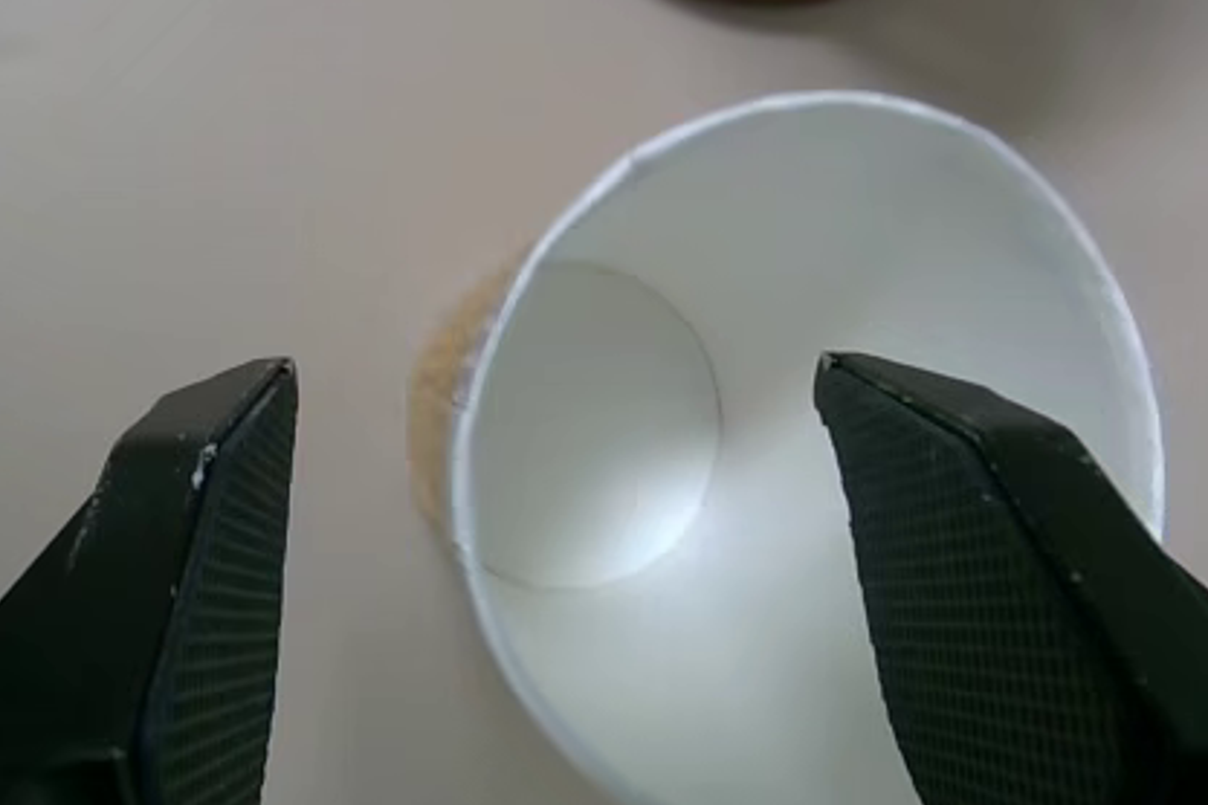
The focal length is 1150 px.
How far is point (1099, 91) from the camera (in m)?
0.22
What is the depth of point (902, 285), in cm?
14.2
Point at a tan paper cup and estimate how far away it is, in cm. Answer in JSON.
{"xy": [621, 456], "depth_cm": 19.2}
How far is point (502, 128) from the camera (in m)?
0.19
